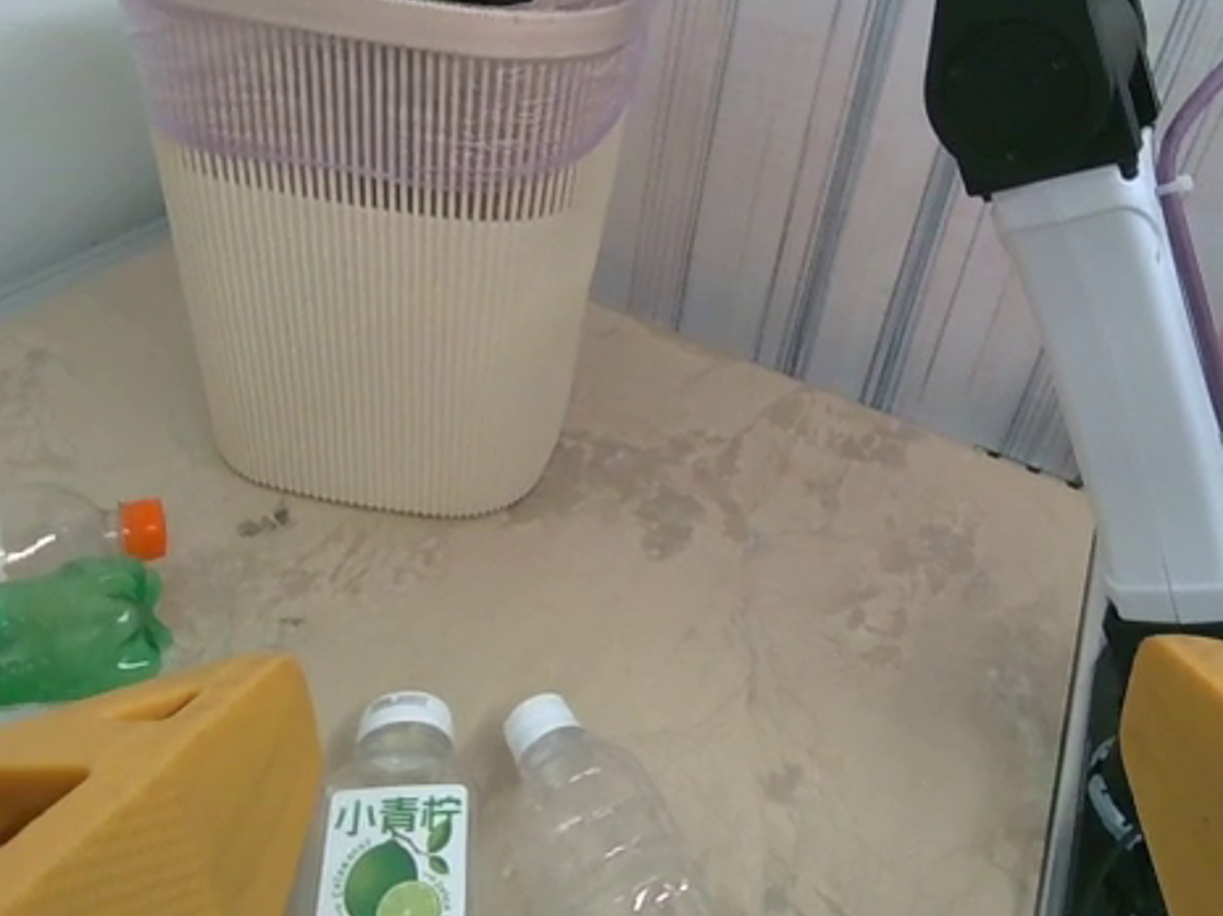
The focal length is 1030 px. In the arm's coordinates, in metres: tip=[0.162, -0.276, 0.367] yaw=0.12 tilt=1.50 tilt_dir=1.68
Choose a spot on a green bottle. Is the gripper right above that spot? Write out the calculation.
Green bottle: pixel (67, 635)
Where the gripper would land: below the image
Error right in the image ≈ -0.224 m
Error up in the image ≈ 0.236 m
Image right, in the arm's axes = (cos(yaw), sin(yaw)) = (cos(0.12), sin(0.12)) = (0.993, 0.120)
Image up, in the arm's axes = (-sin(yaw), cos(yaw)) = (-0.120, 0.993)
Move = error right × image right + error up × image up = -0.224 × (0.993, 0.120) + 0.236 × (-0.120, 0.993) = (-0.251, 0.207) m
Goal = tip + move = (0.162, -0.276) + (-0.251, 0.207) = (-0.089, -0.069) m
Distance to move = √((-0.251)² + 0.207²) = 0.325 m
Lined up (within 0.02 m)? 0.325 ≥ 0.02, so no
